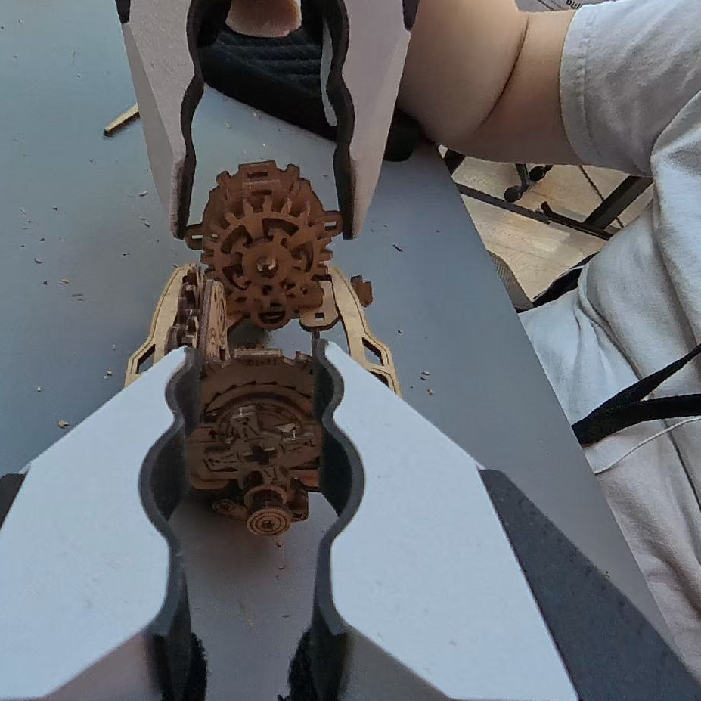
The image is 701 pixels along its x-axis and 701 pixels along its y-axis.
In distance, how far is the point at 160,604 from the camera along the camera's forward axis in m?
0.068

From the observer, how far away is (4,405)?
0.570 ft

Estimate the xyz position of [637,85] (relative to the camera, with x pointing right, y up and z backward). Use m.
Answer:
(0.176, 0.164, -0.443)

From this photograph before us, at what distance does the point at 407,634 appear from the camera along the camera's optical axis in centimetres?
6.9

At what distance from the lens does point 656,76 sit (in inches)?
17.20

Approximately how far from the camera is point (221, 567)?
0.179m

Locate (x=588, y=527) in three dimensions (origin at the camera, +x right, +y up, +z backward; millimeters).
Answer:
(104, -84, -291)

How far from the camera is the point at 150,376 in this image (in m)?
0.114

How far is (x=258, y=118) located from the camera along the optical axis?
383 millimetres

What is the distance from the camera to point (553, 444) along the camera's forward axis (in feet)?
1.050

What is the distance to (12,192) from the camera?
23.3 cm
